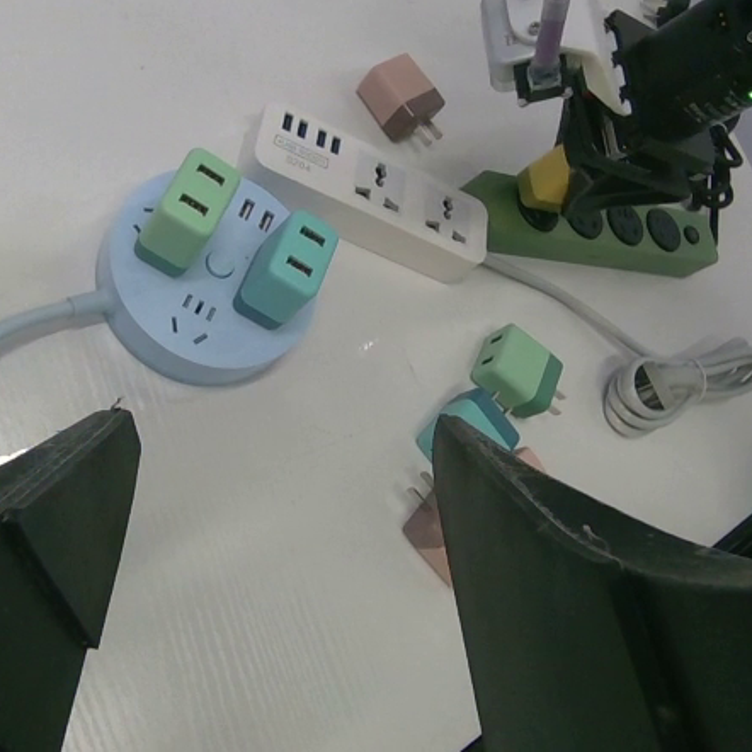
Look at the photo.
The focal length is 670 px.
If a hook dragged the round blue socket hub horizontally until it lined up with the picture's centre, would it move left or right?
right
Claim one: the green power strip at pixel (643, 240) sits left of the round blue socket hub. Claim two: the green power strip at pixel (643, 240) sits right of the round blue socket hub. Which claim is true, the first claim or the second claim?
the second claim
In a depth map from this camera where larger values mean farther, would the green power strip at pixel (643, 240) have a smaller value than the round blue socket hub?
no
Suppose a straight sweep across the picture passes the white power strip at pixel (383, 206) and then the green power strip at pixel (643, 240). Does it end on the left or right side?
right
If both were identical tools, which would look larger to this wrist camera, the green power strip at pixel (643, 240) or the round blue socket hub?
the round blue socket hub
